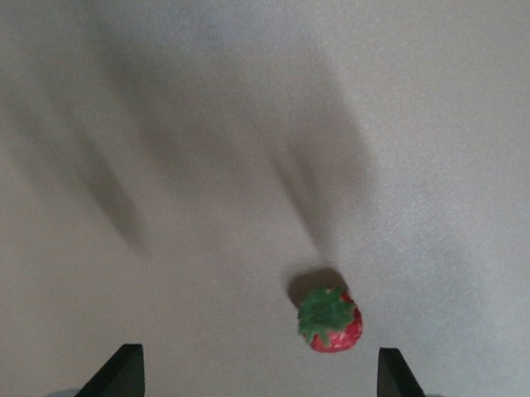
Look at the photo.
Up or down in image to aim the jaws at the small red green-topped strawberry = Up.
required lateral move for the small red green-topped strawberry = Right.
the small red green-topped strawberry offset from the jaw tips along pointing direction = 3cm.
